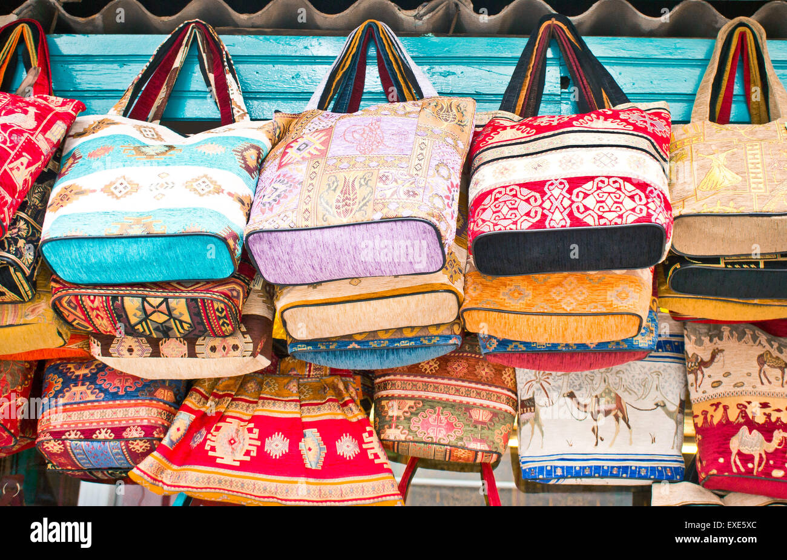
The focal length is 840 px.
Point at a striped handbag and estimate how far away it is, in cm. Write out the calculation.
Location: (157, 181)
Edges: (91, 283), (232, 65)
Size in pixels = √((232 − 91)² + (283 − 65)²) = 260 px
True size ≈ 45.0 cm
Distance = focal length × true size / size in pixels = 840 × 45.0 / 260 = 145.4 cm
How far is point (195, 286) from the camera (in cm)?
146.0
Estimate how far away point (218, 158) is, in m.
1.496
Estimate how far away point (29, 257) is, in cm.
147.7
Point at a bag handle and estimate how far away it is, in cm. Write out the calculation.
Location: (169, 68)
Edges: (109, 111), (232, 63)
Size in pixels = √((232 − 109)² + (111 − 63)²) = 132 px
True size ≈ 27.3 cm
Distance = focal length × true size / size in pixels = 840 × 27.3 / 132 = 173.7 cm
